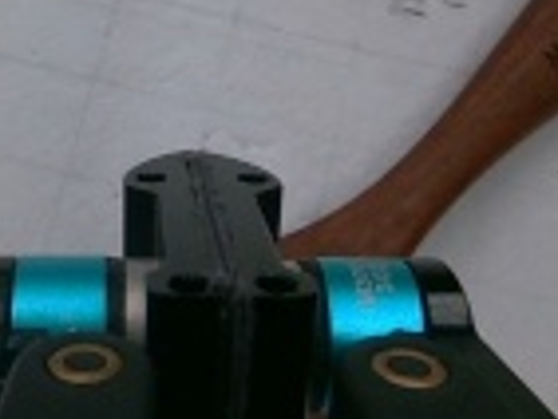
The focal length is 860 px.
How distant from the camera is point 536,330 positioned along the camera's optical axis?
0.539ft

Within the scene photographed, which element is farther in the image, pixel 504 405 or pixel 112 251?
pixel 112 251

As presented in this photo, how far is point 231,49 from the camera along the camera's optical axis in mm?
168

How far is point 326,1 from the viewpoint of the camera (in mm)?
174

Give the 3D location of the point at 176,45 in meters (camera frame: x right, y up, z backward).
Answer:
(-0.020, 0.032, -0.167)

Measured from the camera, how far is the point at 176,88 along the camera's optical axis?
0.165 meters

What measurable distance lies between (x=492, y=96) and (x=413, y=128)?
1.6cm

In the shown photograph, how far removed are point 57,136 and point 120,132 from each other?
12 millimetres

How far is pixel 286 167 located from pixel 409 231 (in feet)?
0.085

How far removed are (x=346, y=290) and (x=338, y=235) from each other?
7.1 centimetres

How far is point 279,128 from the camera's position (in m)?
0.166

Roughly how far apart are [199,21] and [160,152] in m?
0.028

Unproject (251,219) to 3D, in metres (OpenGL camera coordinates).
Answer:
(-0.003, -0.001, -0.085)

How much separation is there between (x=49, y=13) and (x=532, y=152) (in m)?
0.096

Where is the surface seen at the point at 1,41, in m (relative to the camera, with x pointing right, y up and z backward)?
(-0.054, 0.033, -0.162)

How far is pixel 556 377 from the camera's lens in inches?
6.41

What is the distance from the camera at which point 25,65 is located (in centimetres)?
16.1

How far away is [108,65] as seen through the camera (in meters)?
0.164

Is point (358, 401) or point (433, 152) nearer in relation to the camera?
point (358, 401)

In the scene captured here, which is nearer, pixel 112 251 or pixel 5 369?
pixel 5 369

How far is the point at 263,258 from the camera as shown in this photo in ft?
0.257
